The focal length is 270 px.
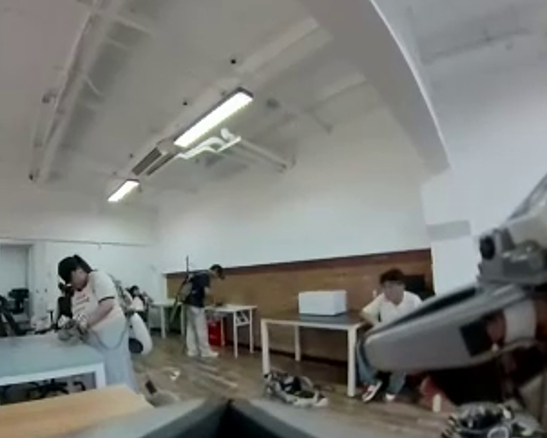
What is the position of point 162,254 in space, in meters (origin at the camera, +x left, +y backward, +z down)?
(2.445, -5.640, 0.747)

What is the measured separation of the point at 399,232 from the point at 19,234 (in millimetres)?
6168

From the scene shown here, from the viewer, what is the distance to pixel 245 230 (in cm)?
432.3

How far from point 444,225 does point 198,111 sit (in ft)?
9.706

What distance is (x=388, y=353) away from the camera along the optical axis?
6.03 inches

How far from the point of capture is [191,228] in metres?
5.108

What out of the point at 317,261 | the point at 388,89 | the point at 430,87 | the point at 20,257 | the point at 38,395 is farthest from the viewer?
the point at 20,257

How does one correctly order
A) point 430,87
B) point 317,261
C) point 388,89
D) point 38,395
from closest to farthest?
point 388,89 < point 38,395 < point 430,87 < point 317,261

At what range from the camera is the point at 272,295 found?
3954 mm

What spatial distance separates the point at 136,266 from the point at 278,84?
456.2 centimetres

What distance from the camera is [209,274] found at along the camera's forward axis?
395.6cm

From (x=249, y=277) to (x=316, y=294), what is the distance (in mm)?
1451

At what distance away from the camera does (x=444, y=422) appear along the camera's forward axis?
1.676 meters

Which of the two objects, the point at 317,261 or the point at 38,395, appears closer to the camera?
the point at 38,395

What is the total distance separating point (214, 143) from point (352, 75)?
1657 mm

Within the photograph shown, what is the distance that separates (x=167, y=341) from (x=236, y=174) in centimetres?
329.6

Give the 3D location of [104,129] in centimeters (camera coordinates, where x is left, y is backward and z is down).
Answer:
(234.9, -341.2, -137.2)

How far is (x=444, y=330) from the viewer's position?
0.137 metres

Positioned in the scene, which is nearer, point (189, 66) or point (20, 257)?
point (189, 66)

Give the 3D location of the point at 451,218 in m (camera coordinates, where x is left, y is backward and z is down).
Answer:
(-1.699, -2.480, -0.050)

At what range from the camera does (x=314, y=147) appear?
3778 millimetres

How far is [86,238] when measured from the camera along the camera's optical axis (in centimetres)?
468.2

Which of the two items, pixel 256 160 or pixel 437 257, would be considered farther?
pixel 256 160
